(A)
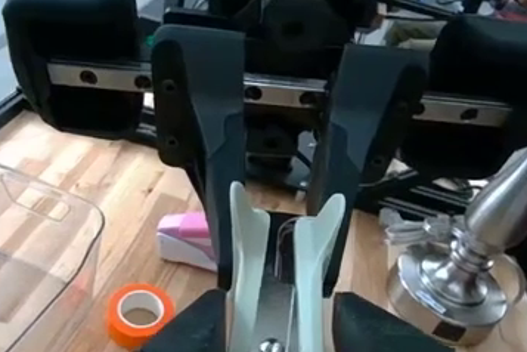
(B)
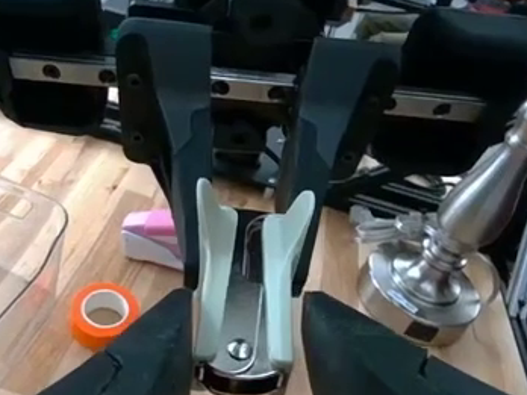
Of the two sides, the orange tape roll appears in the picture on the left.
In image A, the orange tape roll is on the left.
